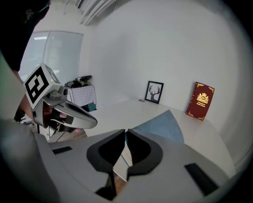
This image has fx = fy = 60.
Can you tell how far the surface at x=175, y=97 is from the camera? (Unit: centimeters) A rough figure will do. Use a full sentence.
The camera sees the surface at x=175, y=97 at a depth of 44 centimeters.
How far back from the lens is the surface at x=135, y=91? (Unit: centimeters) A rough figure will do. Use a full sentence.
In camera coordinates, the surface at x=135, y=91 has a depth of 68 centimeters.
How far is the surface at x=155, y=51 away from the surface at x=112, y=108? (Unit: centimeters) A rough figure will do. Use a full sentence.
The Euclidean distance from the surface at x=155, y=51 to the surface at x=112, y=108 measures 63 centimeters.
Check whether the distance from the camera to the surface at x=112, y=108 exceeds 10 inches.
yes
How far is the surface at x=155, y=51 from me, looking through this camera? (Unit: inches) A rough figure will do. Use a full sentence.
The z-distance from the camera to the surface at x=155, y=51 is 17 inches.
